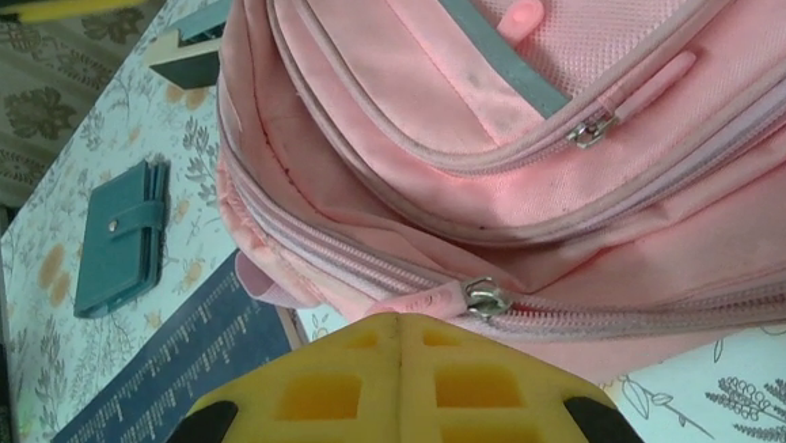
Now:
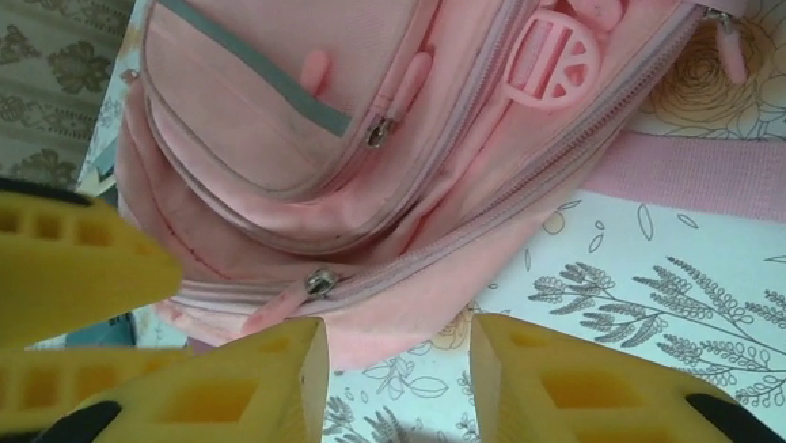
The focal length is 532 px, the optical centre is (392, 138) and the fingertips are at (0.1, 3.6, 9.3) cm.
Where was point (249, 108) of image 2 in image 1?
[411, 33]
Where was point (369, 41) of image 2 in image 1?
[619, 13]
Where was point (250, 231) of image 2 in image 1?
[363, 175]
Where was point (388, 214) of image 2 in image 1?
[565, 228]
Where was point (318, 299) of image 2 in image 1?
[476, 318]
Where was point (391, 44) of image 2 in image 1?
[662, 29]
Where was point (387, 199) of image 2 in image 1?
[569, 210]
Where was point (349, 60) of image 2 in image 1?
[579, 26]
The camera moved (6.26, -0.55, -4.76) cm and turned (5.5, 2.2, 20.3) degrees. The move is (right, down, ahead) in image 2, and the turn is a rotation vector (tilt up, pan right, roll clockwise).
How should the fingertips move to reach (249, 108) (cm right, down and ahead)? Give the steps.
In image 1: (411, 33)
Lens distortion: small
Without the rotation = (411, 33) rotated by (-5.5, -2.2, -20.3) degrees = (363, 88)
Disparity in x = 363 − 249 = 114 px
Pixels from centre = 363 − 392 = -29 px
Depth = (focal length × move right − pixels from centre × move ahead) / disparity = (532 × 6.26 − (-29) × (-4.76)) / 114 = (3330.32 − 138.04) / 114 = 3192.28 / 114 = 28.0 cm
Right of the camera = (x − centre x) × depth / focal length = (249 − 392) × 28.0 / 532 = -7.5 cm
Down from the camera = (y − centre y) × depth / focal length = (108 − 138) × 28.0 / 532 = -1.6 cm
Offset = (right, down, depth) − fingertips = (-7.5, -1.6, 28.0) − (0.1, 3.6, 9.3) = (-7.6, -5.2, 18.7) cm
Between the fingers? no
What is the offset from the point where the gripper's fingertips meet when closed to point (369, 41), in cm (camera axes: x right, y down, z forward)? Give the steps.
In image 1: (619, 13)
Lens distortion: small
Without the rotation = (619, 13) rotated by (-5.5, -2.2, -20.3) degrees = (544, 2)
Disparity in x = 544 − 369 = 175 px
Pixels from centre = 544 − 392 = 152 px
Depth = (focal length × move right − pixels from centre × move ahead) / disparity = (532 × 6.26 − 152 × (-4.76)) / 175 = (3330.32 − (-723.52)) / 175 = 4053.84 / 175 = 23.2 cm
Right of the camera = (x − centre x) × depth / focal length = (369 − 392) × 23.2 / 532 = -1.0 cm
Down from the camera = (y − centre y) × depth / focal length = (41 − 138) × 23.2 / 532 = -4.2 cm
Offset = (right, down, depth) − fingertips = (-1.0, -4.2, 23.2) − (0.1, 3.6, 9.3) = (-1.1, -7.8, 13.9) cm
Between the fingers? no
